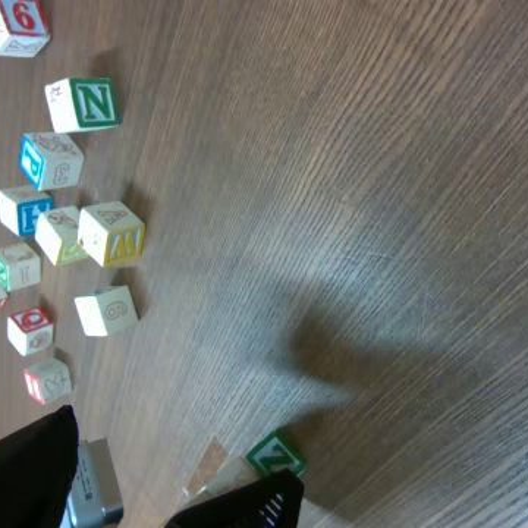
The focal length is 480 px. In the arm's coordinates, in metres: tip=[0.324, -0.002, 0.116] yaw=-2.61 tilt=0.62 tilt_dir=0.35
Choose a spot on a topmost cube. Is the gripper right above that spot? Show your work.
Topmost cube: pixel (19, 43)
Where the gripper would land: (488, 269)
Error right in the picture ~ -0.322 m
Error up in the picture ~ 0.105 m
Picture right, in the arm's axes = (cos(yaw), sin(yaw)) = (cos(-2.61), sin(-2.61)) = (-0.862, -0.507)
Picture up, in the arm's axes = (-sin(yaw), cos(yaw)) = (0.507, -0.862)
Move = error right * picture right + error up * picture up = -0.322 * (-0.862, -0.507) + 0.105 * (0.507, -0.862) = (0.331, 0.073) m
Target = tip + move = (0.324, -0.002) + (0.331, 0.073) = (0.655, 0.071) m
Length of the move = sqrt(0.331**2 + 0.073**2) = 0.339 m
Lined up (within 0.02 m)? 0.339 >= 0.02, so no
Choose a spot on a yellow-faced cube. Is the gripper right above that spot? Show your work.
Yellow-faced cube: pixel (110, 233)
Where the gripper would land: (488, 269)
Error right in the picture ~ -0.227 m
Error up in the picture ~ -0.015 m (measured parallel to the ground, though from here the point appears above the landing spot)
Picture right, in the arm's axes = (cos(yaw), sin(yaw)) = (cos(-2.61), sin(-2.61)) = (-0.862, -0.507)
Picture up, in the arm's axes = (-sin(yaw), cos(yaw)) = (0.507, -0.862)
Move = error right * picture right + error up * picture up = -0.227 * (-0.862, -0.507) + (-0.015) * (0.507, -0.862) = (0.188, 0.128) m
Target = tip + move = (0.324, -0.002) + (0.188, 0.128) = (0.512, 0.126) m
Length of the move = sqrt(0.188**2 + 0.128**2) = 0.227 m
Lined up (within 0.02 m)? 0.227 >= 0.02, so no
